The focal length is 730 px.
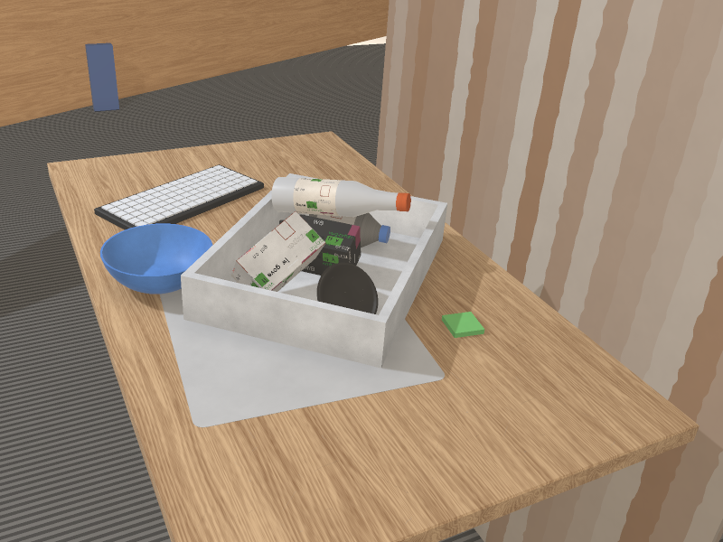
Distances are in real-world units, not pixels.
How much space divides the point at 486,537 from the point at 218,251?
1062 millimetres

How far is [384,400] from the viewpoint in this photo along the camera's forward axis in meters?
0.937

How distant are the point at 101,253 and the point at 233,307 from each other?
23.6 cm

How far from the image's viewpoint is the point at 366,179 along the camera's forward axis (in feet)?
5.062

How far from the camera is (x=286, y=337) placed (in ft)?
3.341

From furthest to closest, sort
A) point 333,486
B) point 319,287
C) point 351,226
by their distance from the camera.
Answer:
1. point 351,226
2. point 319,287
3. point 333,486

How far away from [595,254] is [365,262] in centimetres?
39.1

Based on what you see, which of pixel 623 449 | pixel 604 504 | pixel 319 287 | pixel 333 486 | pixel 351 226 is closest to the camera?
pixel 333 486

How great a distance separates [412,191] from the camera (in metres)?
1.759

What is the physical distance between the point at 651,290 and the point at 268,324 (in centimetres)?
59.9

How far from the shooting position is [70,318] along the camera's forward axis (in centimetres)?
243.2

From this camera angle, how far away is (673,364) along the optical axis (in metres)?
1.132

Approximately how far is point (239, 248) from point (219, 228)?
0.534 ft

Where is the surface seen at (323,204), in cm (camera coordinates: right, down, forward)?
(-6.2, -10.9, 120.3)

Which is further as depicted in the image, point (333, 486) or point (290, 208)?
point (290, 208)

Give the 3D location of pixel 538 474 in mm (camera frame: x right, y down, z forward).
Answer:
(204, 235, 843)

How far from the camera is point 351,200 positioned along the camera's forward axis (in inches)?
46.72

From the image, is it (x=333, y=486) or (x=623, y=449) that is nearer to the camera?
(x=333, y=486)

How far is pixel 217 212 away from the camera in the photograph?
1.365m

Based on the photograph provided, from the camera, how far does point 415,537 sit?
76.2 centimetres

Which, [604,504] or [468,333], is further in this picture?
[604,504]

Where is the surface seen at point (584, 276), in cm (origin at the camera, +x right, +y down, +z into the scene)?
(38.9, 1.0, 127.6)

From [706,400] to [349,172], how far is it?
2.724 ft
